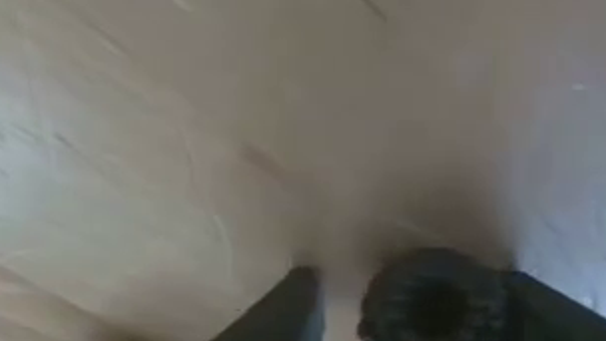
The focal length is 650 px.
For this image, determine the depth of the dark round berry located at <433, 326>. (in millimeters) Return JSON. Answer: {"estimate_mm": 94}
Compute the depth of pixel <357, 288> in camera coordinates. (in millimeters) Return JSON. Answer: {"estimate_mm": 102}
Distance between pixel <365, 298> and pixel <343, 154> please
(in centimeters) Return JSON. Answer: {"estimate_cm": 2.5}
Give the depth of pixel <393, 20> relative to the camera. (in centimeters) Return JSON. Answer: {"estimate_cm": 7.6}
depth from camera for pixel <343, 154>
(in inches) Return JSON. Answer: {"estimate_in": 3.4}
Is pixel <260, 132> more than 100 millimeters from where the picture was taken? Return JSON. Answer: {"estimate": false}
